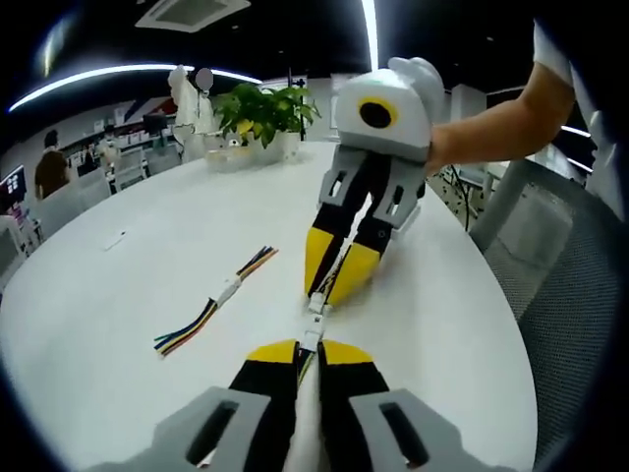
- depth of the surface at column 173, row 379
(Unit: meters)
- 0.10 m.
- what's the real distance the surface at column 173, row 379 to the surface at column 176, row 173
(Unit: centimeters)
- 88 cm.
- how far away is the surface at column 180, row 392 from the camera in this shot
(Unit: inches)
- 3 in.
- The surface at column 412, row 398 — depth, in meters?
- 0.05 m.
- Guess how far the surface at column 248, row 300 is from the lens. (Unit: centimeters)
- 17 cm.
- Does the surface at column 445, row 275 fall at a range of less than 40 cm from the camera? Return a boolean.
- True
